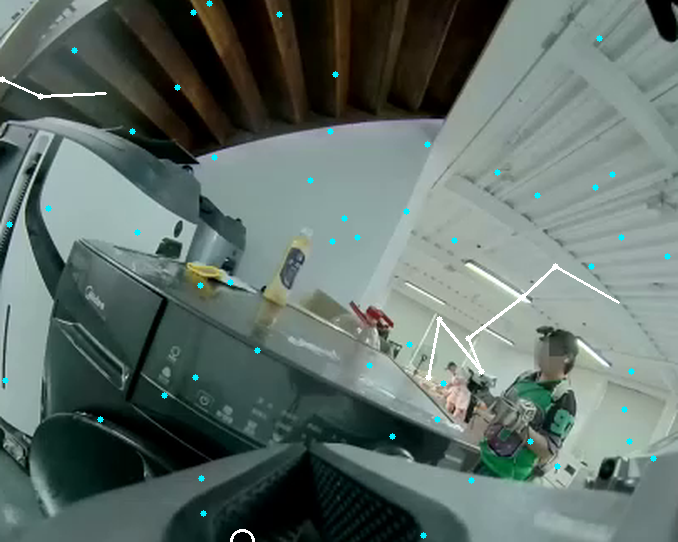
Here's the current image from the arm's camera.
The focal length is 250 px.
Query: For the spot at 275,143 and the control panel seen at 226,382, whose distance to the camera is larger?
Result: the spot at 275,143
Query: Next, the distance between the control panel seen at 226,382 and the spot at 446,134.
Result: around 2.00 metres
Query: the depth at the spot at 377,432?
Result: around 0.21 metres
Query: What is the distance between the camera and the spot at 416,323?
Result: around 4.21 metres
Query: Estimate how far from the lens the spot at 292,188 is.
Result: around 1.56 metres
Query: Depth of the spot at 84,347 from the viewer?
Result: around 0.21 metres
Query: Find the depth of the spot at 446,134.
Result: around 1.67 metres
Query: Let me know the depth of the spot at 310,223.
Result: around 1.53 metres
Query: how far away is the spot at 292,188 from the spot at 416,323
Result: around 3.39 metres
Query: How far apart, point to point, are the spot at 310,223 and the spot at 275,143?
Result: around 0.63 metres
